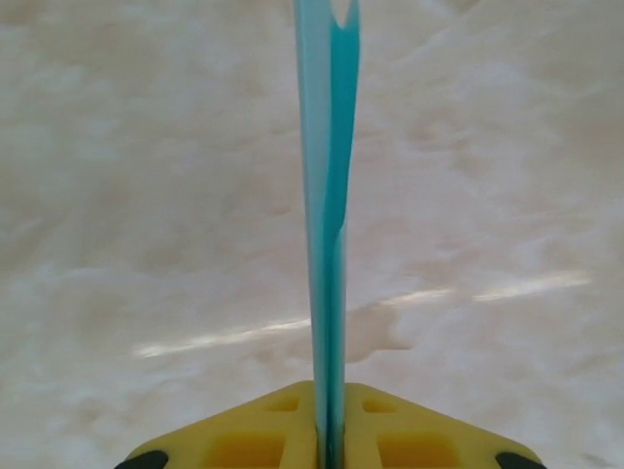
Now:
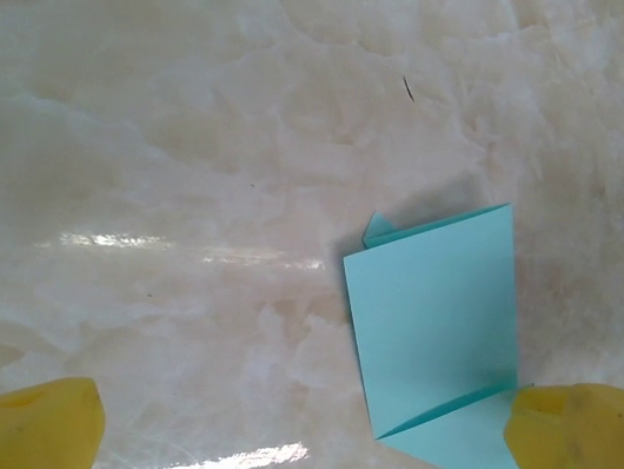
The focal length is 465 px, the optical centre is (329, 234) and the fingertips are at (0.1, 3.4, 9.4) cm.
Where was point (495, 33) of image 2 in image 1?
[424, 40]
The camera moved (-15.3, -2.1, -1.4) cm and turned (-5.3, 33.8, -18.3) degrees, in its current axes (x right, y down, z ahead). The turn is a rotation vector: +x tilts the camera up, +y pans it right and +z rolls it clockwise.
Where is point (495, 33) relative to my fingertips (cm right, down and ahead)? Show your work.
Match in image 1: (424, 40)
Lens distortion: small
With the camera's turn undone = (424, 40) rotated by (5.3, -33.8, 18.3) degrees = (212, -20)
Parallax in x = 212 - 495 = -283 px
Pixels from centre = 212 - 329 = -117 px
Depth = (focal length × move right - pixels from centre × move ahead) / parallax = (465 × (-15.3) - (-117) × (-1.4)) / (-283) = (-7114.5 - 163.8) / (-283) = -7278.3 / (-283) = 25.7 cm
Right of the camera ≈ 9.3 cm
Down from the camera ≈ -11.2 cm
From the fingertips = (right, down, depth) - fingertips = (9.3, -11.2, 25.7) - (0.1, 3.4, 9.4) = (9.2, -14.6, 16.3) cm
If I closed now, would that point be between the fingertips? no
